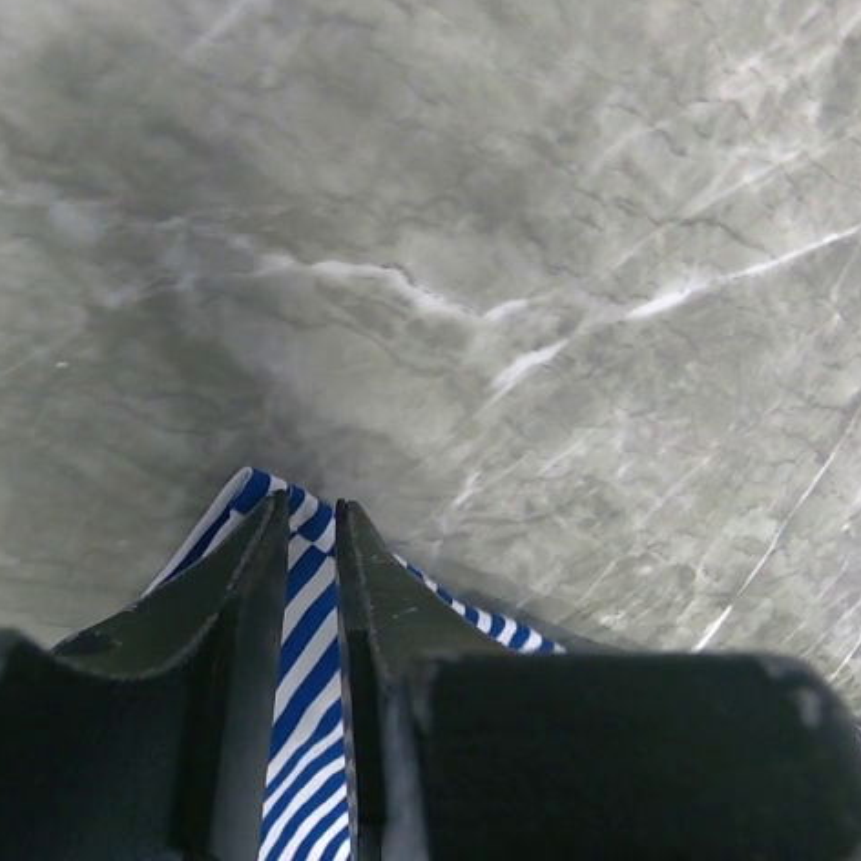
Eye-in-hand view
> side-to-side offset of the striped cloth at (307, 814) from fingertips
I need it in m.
left by 0.002 m
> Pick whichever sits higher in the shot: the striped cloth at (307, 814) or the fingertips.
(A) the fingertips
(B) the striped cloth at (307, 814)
A
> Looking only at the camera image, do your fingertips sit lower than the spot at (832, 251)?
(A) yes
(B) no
A
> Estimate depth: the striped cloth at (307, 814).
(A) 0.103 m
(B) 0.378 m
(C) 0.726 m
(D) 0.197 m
D
